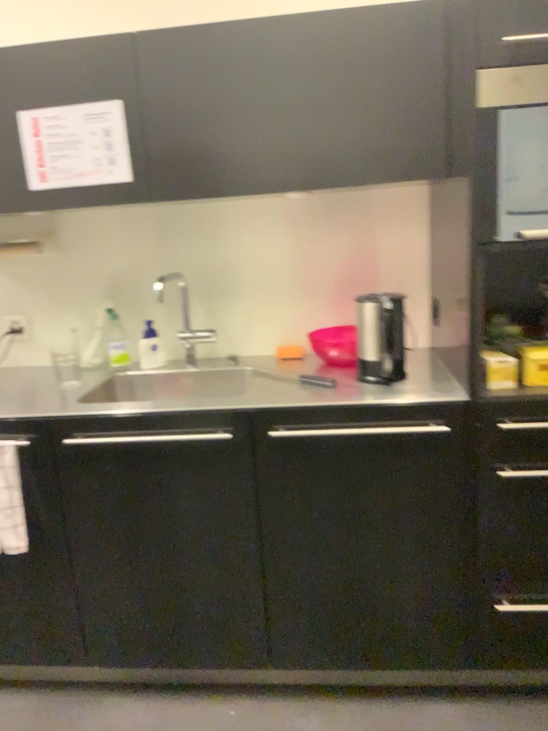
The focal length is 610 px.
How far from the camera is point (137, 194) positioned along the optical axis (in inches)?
68.5

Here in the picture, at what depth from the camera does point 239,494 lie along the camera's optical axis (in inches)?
64.9

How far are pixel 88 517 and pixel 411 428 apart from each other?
92 cm

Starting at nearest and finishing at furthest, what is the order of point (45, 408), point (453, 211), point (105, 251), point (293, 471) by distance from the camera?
point (293, 471) < point (45, 408) < point (453, 211) < point (105, 251)

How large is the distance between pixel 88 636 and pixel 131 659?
15cm

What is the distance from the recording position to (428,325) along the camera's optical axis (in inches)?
77.2

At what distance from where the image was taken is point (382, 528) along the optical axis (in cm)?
163

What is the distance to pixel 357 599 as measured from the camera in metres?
1.69

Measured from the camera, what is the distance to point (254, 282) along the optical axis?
212 cm

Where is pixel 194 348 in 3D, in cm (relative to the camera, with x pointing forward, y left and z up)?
(218, 28, 3)

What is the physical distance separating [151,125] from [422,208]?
0.90 m

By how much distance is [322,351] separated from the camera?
2.01 metres

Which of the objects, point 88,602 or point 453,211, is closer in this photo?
point 88,602

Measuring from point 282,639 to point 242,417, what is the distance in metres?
0.68

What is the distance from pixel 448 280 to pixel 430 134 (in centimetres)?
56

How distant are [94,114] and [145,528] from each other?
3.81ft

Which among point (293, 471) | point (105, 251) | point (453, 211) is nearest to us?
point (293, 471)

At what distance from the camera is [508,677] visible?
5.42 ft

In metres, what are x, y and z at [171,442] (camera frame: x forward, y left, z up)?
(1.63, 0.27, -0.23)

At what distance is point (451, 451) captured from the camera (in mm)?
1557

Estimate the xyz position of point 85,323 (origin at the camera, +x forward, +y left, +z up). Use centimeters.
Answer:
(221, 68, 13)

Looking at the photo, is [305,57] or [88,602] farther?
[88,602]
